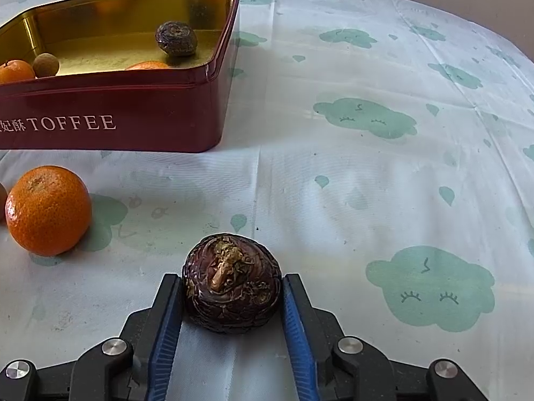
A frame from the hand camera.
Operator: To reach the dark fruit at 231,275, which way would the orange at 49,207 need to slide across the image, right or left?
Robot: Right
Operator: To reach the orange at 49,207 in this image, which way should the dark fruit at 231,275 go vertically?
Robot: Up
Operator: Is the dark fruit at 231,275 thinner than 78 millimeters in width?
Robot: Yep
